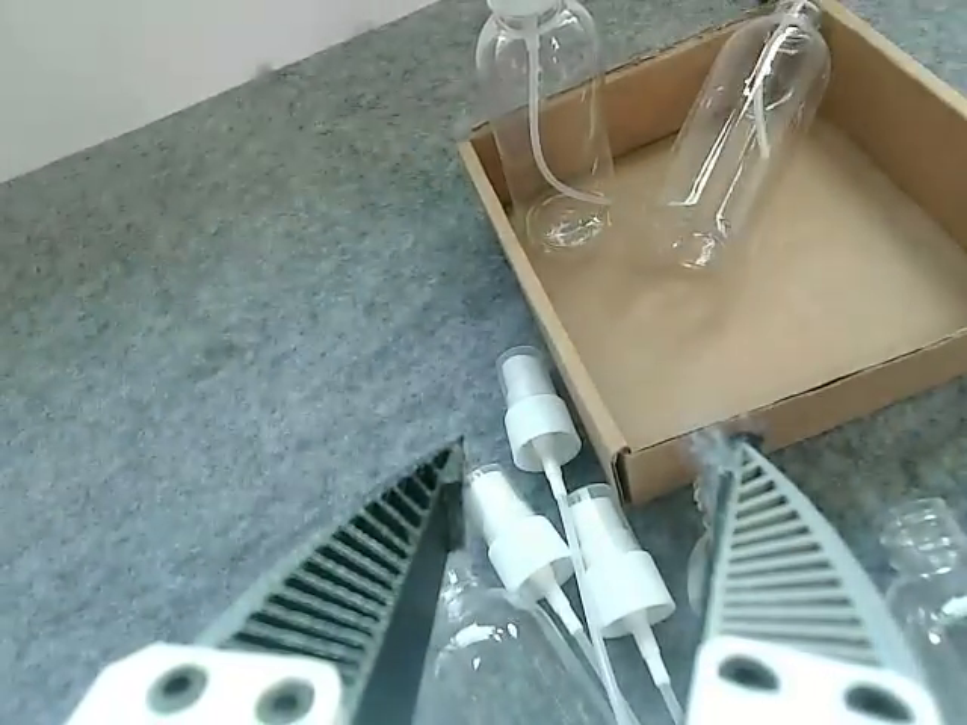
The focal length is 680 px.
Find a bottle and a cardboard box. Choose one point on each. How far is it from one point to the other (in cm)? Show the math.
Bottle: at (538, 49), depth ≈ 21.5 cm
Cardboard box: at (840, 320), depth ≈ 23.5 cm
Gap across the image ≈ 13.5 cm
Depth gap = 23.5 - 21.5 = 2.0 cm
Straight-line distance = √(gap across the image² + depth gap²) = √(13.5² + 2.0²) = 13.6 cm
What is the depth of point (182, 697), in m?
0.077
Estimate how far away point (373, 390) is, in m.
0.269
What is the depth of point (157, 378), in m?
0.300
